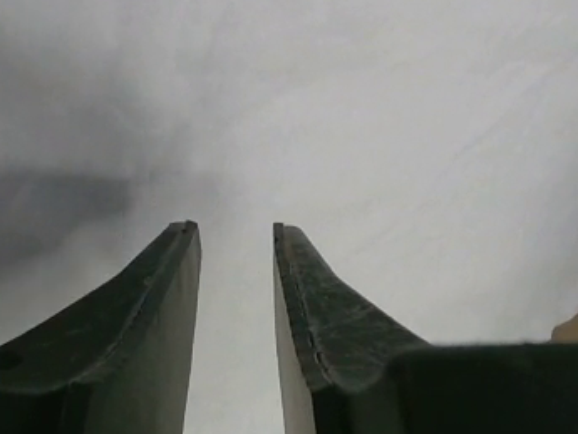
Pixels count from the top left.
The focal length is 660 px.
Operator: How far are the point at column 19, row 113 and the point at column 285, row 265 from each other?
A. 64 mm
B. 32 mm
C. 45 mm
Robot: A
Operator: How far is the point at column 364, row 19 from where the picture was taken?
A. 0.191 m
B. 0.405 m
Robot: A
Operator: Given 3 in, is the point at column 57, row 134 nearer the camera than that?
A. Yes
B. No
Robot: B
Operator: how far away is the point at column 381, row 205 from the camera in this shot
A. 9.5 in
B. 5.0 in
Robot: A
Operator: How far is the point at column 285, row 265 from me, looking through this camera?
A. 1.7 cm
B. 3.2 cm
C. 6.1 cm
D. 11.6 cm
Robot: D
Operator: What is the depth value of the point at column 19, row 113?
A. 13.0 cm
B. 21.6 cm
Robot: A
